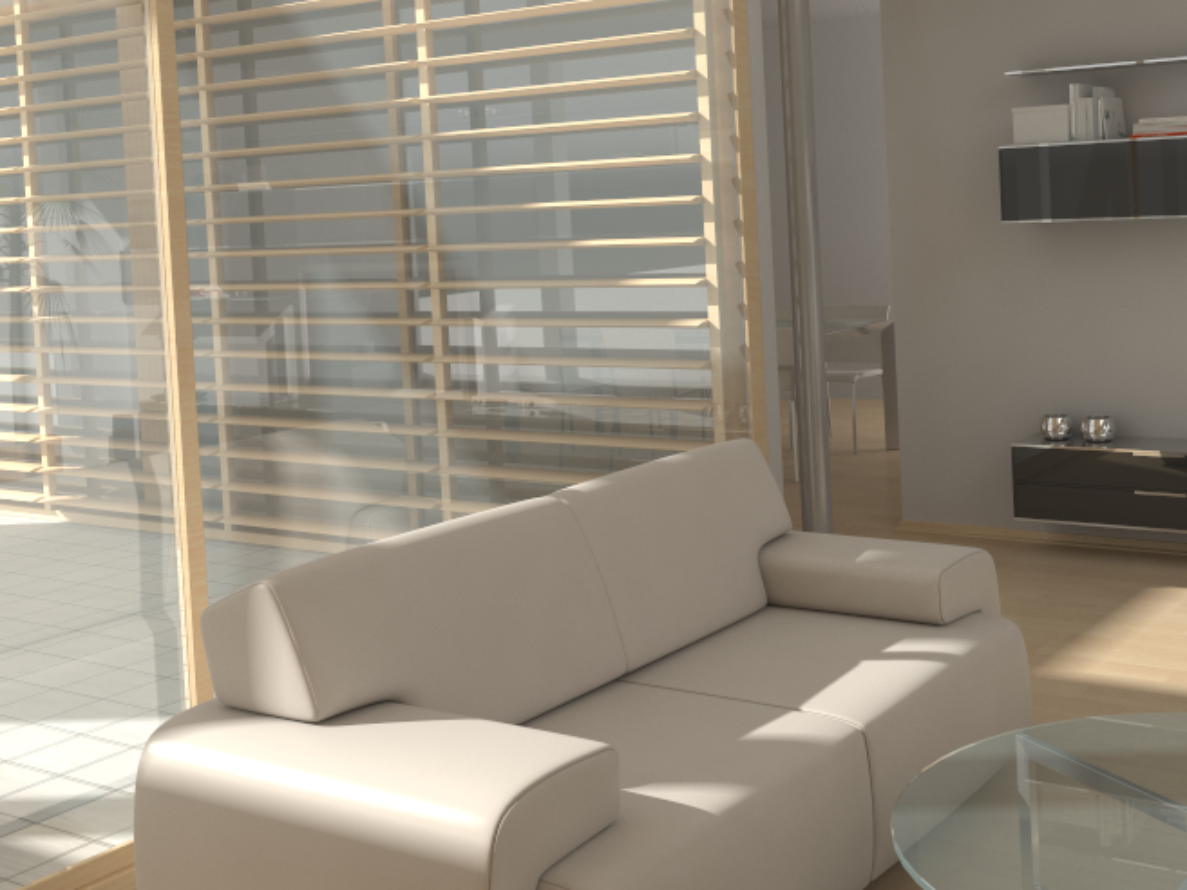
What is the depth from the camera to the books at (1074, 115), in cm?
640.4
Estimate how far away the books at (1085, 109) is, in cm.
640.0
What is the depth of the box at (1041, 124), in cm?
645.1
